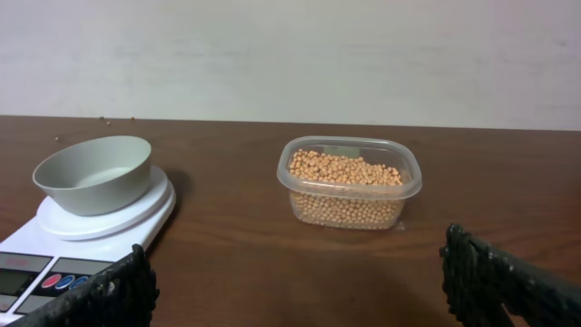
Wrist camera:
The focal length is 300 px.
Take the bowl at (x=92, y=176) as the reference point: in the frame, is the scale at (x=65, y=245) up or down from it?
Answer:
down
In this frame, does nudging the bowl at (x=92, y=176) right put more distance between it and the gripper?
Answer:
Nope
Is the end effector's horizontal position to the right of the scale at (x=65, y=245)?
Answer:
Yep
